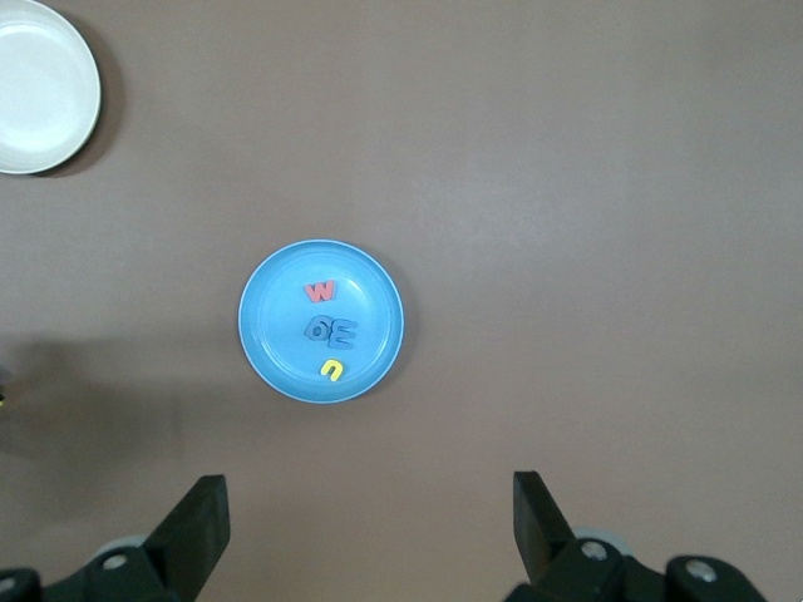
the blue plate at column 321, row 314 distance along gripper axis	17.3 inches
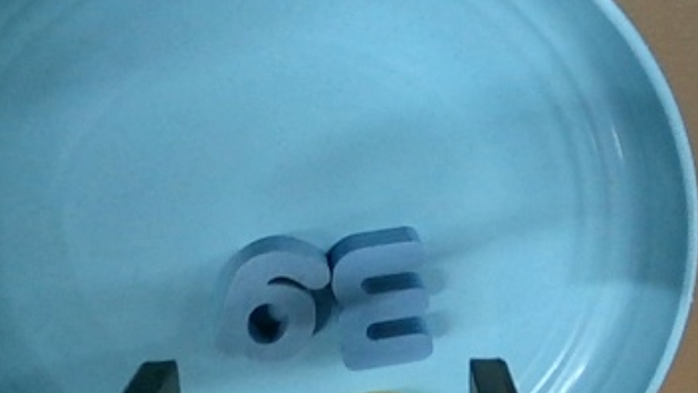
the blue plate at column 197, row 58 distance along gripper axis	0.8 inches
